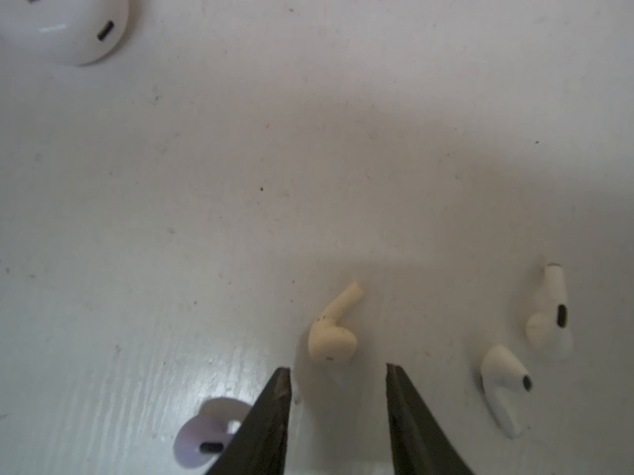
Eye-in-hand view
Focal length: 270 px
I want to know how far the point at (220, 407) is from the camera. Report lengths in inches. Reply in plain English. 4.2 inches from the camera.
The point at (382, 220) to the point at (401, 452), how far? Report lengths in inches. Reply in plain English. My estimate is 2.9 inches.
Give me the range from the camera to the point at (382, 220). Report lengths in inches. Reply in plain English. It's roughly 4.4 inches from the lens.
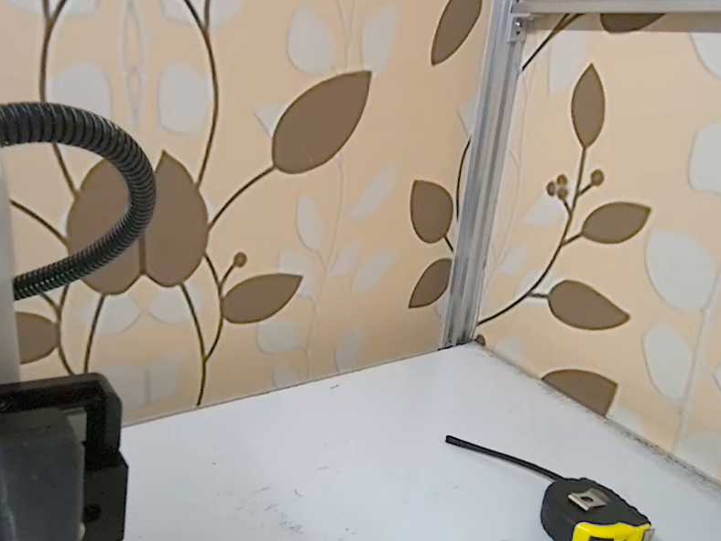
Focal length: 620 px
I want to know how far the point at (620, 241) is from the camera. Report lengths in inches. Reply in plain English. 29.7 inches from the camera.
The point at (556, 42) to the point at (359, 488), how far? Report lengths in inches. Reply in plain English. My estimate is 21.7 inches.
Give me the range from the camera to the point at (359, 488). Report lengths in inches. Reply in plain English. It's roughly 22.4 inches from the lens.
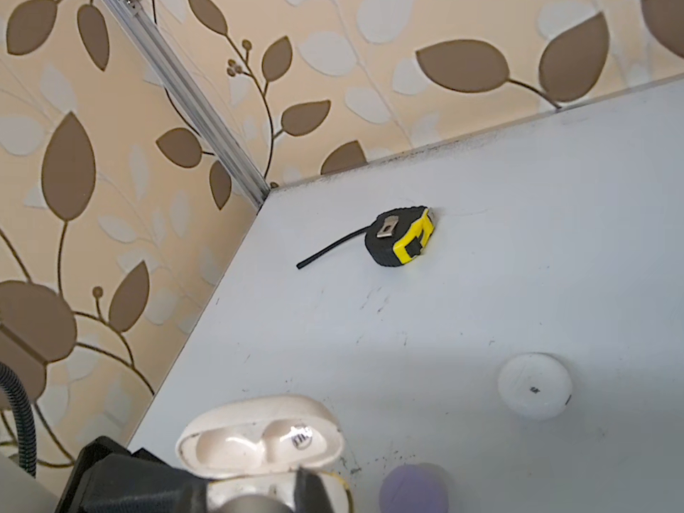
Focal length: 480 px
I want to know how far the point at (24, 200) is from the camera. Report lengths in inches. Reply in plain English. 22.6 inches from the camera.
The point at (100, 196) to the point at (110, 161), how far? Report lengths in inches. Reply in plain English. My estimate is 2.3 inches.
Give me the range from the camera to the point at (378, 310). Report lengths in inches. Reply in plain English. It's roughly 22.0 inches from the lens.
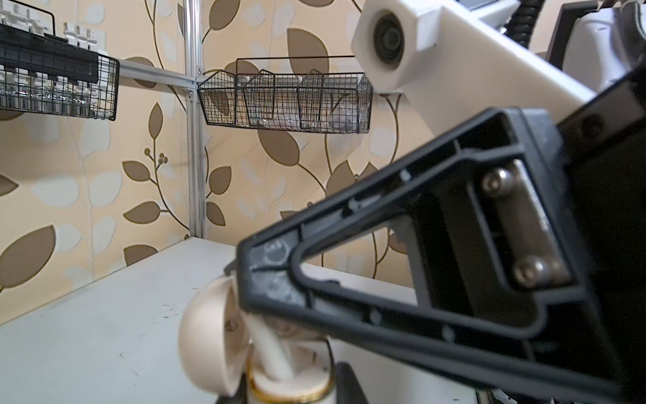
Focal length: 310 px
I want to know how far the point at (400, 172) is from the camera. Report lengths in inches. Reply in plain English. 3.9 inches from the camera.
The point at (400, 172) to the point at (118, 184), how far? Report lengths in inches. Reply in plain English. My estimate is 28.8 inches.
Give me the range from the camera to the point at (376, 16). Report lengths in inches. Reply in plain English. It's roughly 5.8 inches from the lens.
